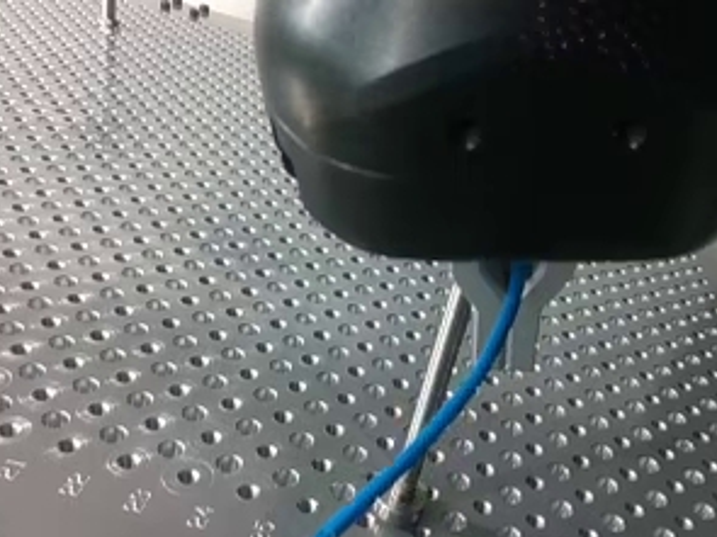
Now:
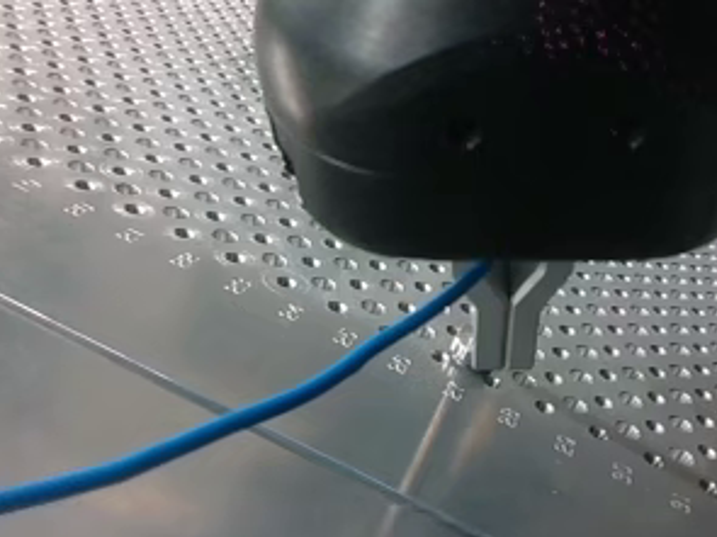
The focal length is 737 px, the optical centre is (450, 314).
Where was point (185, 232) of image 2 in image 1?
[71, 443]
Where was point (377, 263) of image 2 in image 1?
[283, 414]
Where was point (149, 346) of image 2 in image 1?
out of view
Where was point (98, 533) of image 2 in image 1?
out of view
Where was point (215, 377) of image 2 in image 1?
out of view
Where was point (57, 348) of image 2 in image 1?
out of view
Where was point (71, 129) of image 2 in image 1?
out of view
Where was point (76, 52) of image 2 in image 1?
out of view
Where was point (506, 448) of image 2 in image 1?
out of view
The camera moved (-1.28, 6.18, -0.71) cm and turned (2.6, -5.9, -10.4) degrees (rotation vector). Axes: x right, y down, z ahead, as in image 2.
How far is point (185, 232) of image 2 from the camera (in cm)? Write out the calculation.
Match in image 1: (71, 443)
Lens distortion: small
Corrected for the turn = (71, 443) rotated by (-2.6, 5.9, 10.4) degrees = (141, 409)
Disparity in y = 409 − 232 = 177 px
Pixels from centre = 409 − 314 = 95 px
Depth = (focal length × move down − pixels from centre × move ahead) / disparity = (737 × 6.18 − 95 × (-0.71)) / 177 = (4554.66 − (-67.45)) / 177 = 4622.11 / 177 = 26.1 cm
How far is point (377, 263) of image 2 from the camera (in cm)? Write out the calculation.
Match in image 1: (283, 414)
Lens distortion: small
Corrected for the turn = (283, 414) rotated by (-2.6, 5.9, 10.4) degrees = (342, 421)
Disparity in y = 421 − 263 = 158 px
Pixels from centre = 421 − 314 = 107 px
Depth = (focal length × move down − pixels from centre × move ahead) / disparity = (737 × 6.18 − 107 × (-0.71)) / 158 = (4554.66 − (-75.97)) / 158 = 4630.63 / 158 = 29.3 cm
